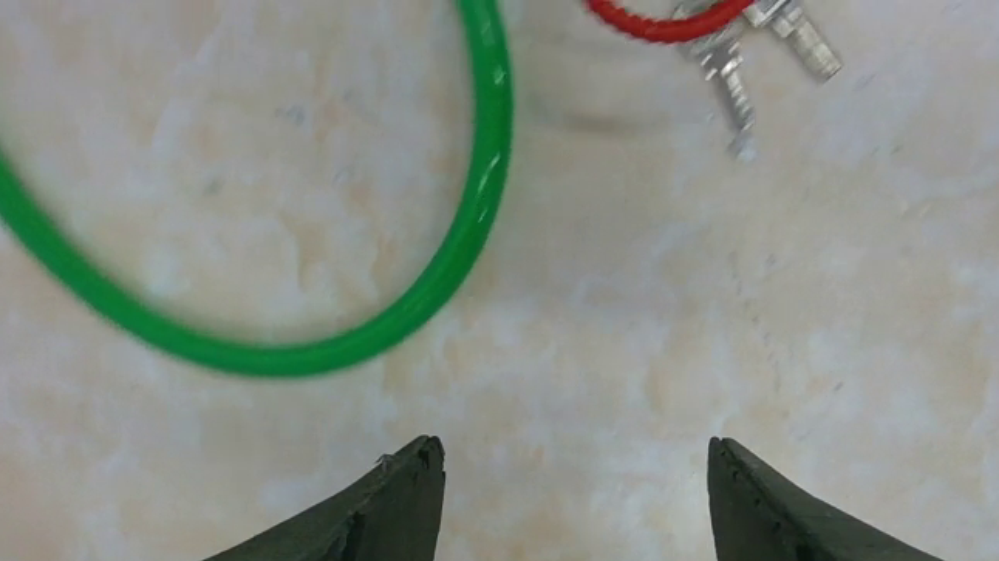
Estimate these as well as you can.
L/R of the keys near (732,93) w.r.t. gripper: right
